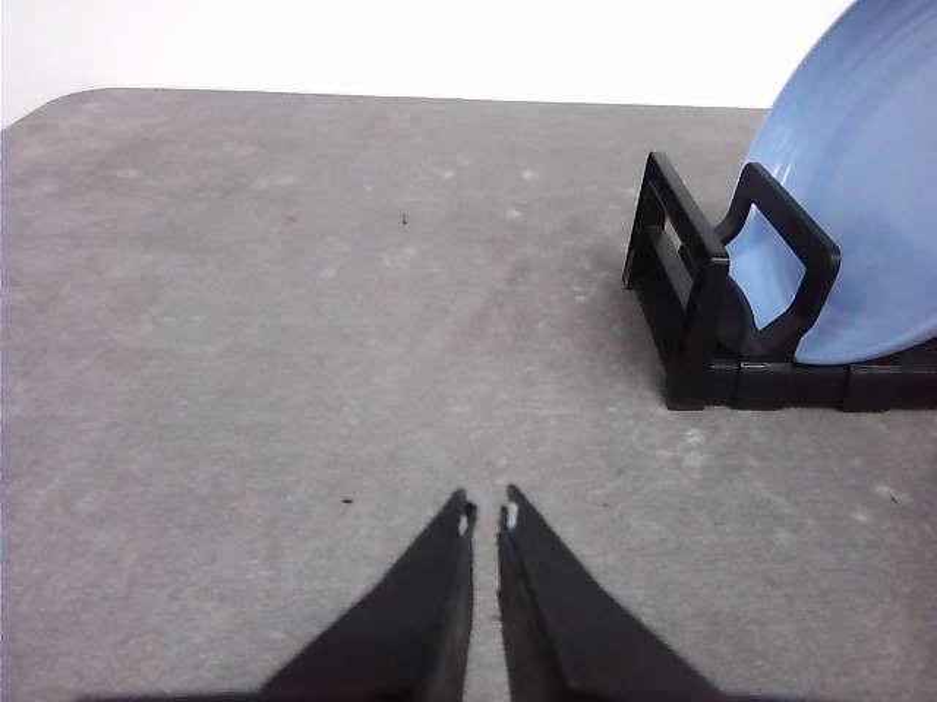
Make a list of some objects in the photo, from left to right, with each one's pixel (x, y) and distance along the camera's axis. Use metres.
black dish rack: [710, 348]; 0.296 m
light blue plate: [851, 135]; 0.362 m

